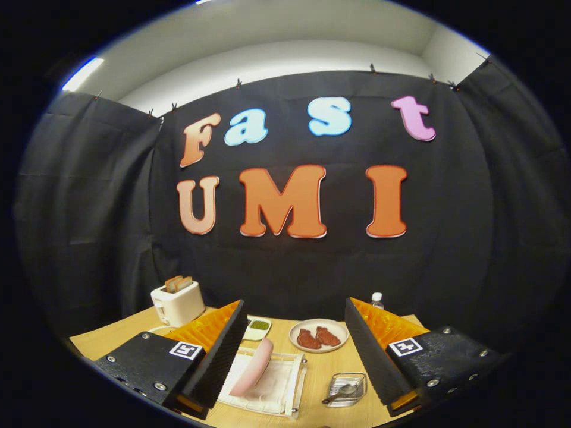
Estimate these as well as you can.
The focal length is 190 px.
How far is the spot at pixel (429, 166) from where the picture was taken?
(A) 58.3 cm
(B) 33.4 cm
(C) 101.7 cm
Answer: (A)
How far is the spot at pixel (325, 85) from where the picture was taken?
(A) 72.6 cm
(B) 157.2 cm
Answer: (A)
How far is the spot at pixel (191, 203) from where the picture was taken?
(A) 40.6 cm
(B) 183.0 cm
(C) 86.2 cm
(D) 388.5 cm
Answer: (C)
How far is the white toaster seen at (178, 302) from where the picture was taken?
(A) 28.7 cm
(B) 170.9 cm
(C) 52.0 cm
(D) 94.3 cm
Answer: (C)
How far is the spot at pixel (396, 216) from where the picture was taken?
(A) 61.0 cm
(B) 29.1 cm
Answer: (A)
